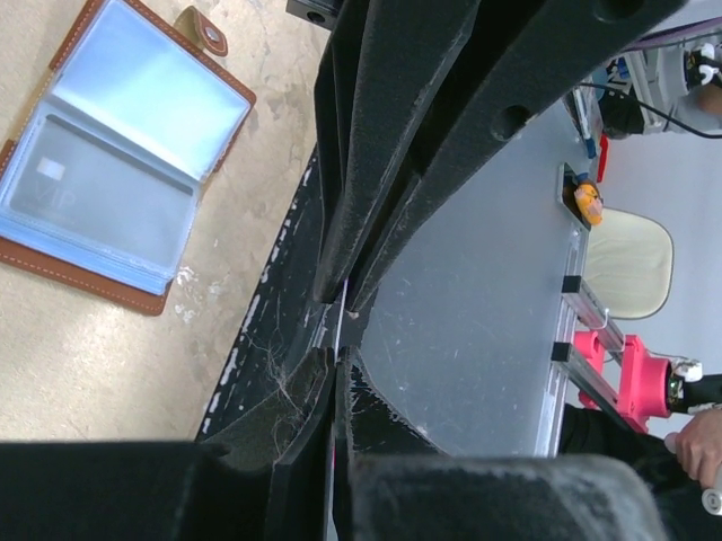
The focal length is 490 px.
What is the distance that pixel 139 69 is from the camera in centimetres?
26.5

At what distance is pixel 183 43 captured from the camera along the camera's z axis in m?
0.275

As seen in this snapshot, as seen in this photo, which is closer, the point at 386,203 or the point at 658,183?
the point at 386,203

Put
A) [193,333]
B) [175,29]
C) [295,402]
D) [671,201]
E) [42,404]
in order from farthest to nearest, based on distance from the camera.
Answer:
[671,201] → [193,333] → [175,29] → [42,404] → [295,402]

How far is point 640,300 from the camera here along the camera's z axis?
1302 mm

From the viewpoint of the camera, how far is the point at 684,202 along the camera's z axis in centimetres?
234.2

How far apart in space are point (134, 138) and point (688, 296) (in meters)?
2.420

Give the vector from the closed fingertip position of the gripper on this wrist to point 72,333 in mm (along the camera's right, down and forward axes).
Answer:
(-146, 7, 108)

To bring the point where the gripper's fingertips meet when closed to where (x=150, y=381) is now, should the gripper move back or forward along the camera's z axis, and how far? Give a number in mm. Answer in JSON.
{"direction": "forward", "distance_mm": 138}

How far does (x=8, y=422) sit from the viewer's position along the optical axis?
9.16 inches

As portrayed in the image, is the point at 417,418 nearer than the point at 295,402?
No

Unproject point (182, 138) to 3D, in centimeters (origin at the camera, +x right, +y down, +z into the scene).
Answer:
(-10.7, -7.9, 29.0)

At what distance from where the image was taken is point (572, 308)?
763mm

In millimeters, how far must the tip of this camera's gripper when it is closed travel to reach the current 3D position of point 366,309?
269

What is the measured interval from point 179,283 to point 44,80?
0.129 m

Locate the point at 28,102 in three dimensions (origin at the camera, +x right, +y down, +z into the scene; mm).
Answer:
(-169, -86, 245)

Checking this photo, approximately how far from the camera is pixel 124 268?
26.7 centimetres

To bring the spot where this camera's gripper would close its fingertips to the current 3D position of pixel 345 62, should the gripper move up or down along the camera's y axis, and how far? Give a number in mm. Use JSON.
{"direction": "up", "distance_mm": 83}

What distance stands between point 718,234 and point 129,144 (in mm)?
2613

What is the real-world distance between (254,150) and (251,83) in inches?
1.88

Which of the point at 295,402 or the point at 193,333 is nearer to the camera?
the point at 295,402

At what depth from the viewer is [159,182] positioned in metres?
0.282

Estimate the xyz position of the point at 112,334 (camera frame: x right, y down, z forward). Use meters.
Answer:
(-0.140, 0.036, 0.271)

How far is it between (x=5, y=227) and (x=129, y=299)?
70mm

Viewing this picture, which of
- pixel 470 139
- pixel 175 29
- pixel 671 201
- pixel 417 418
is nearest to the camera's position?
pixel 470 139

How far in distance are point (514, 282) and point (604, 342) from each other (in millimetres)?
331

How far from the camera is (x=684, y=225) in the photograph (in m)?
2.279
